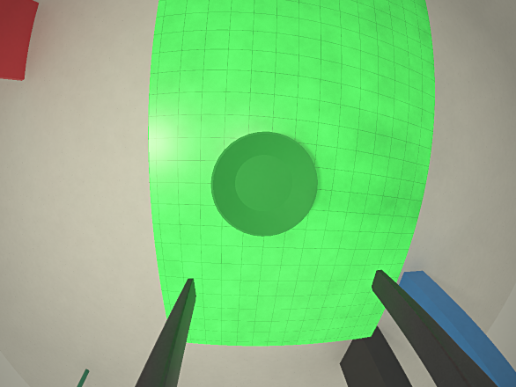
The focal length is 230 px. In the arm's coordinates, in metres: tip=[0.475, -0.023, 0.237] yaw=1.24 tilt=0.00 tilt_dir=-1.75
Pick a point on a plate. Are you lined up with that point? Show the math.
Plate: at (264, 184)
Where the gripper would land: (255, 181)
Offset right in the picture ≈ 0.014 m
Offset up in the picture ≈ -0.005 m
Picture right, in the arm's axes = (cos(yaw), sin(yaw)) = (cos(1.24), sin(1.24)) = (0.325, 0.946)
Picture up, in the arm's axes = (-sin(yaw), cos(yaw)) = (-0.946, 0.325)
Move = offset right * picture right + offset up * picture up = 0.014 * (0.325, 0.946) + (-0.005) * (-0.946, 0.325) = (0.009, 0.012) m
Goal = tip + move = (0.475, -0.023) + (0.009, 0.012) = (0.484, -0.011) m
Length of the move = sqrt(0.009^2 + 0.012^2) = 0.015 m
Lined up (within 0.02 m)? 0.015 < 0.02, so yes
